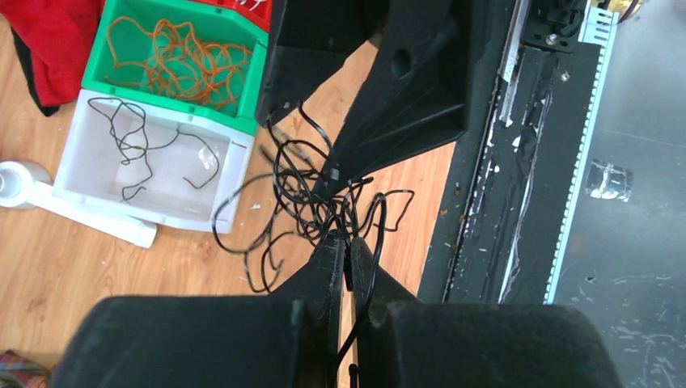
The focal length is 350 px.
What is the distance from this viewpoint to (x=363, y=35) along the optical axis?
0.19m

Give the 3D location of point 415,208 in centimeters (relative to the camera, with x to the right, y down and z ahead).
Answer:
(8.4, 1.3, 44.5)

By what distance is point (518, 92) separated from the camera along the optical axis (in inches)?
17.77

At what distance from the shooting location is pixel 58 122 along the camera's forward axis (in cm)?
44.9

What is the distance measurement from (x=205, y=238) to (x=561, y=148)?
0.47 metres

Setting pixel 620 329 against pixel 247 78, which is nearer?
pixel 247 78

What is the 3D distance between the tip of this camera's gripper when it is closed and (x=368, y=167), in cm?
3.7

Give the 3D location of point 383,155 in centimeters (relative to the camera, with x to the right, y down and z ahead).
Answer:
(1.6, -2.0, 16.5)

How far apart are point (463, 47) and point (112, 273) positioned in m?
0.49

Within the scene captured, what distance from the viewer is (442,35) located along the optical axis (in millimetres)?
111

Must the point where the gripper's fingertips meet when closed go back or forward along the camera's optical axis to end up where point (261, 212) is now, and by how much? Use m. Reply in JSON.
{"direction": "forward", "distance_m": 0.295}

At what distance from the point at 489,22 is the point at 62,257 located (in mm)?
545

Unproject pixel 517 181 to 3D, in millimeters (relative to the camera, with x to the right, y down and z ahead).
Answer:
(215, -21, 445)

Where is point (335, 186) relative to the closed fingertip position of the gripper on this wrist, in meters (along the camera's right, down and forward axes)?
(-0.006, -0.024, 0.009)

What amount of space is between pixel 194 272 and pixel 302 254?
13.9 cm

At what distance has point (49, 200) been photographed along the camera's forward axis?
1.388 ft

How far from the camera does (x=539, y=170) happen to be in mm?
443

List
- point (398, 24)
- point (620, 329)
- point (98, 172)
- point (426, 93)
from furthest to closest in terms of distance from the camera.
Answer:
1. point (620, 329)
2. point (98, 172)
3. point (426, 93)
4. point (398, 24)

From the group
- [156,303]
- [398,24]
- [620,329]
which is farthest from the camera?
[620,329]

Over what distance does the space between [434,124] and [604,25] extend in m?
0.46

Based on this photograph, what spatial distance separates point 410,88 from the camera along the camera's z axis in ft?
0.43

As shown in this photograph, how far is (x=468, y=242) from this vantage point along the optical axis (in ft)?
1.46

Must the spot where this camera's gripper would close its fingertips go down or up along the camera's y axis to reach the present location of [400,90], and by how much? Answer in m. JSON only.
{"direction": "up", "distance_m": 0.057}

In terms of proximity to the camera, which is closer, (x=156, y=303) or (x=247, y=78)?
(x=156, y=303)

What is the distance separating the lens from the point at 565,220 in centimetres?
44.0

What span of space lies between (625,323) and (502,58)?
372 mm

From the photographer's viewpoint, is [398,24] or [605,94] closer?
[398,24]
